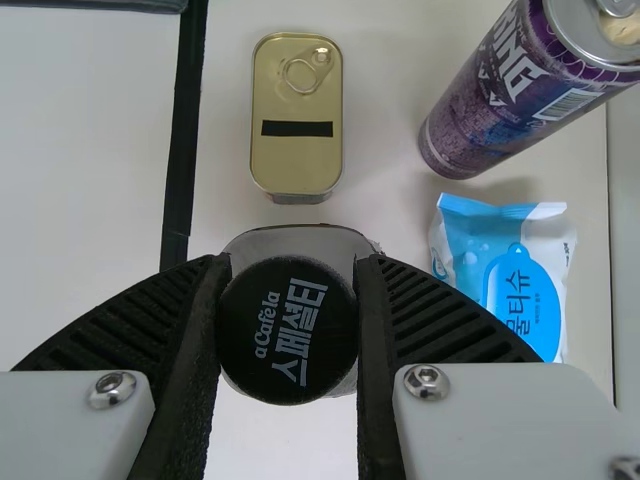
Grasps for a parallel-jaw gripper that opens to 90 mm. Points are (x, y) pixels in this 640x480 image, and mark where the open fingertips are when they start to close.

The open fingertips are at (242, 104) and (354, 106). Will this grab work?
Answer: Yes

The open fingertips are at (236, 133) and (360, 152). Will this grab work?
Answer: Yes

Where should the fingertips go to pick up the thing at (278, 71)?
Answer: [[239, 129], [356, 130]]

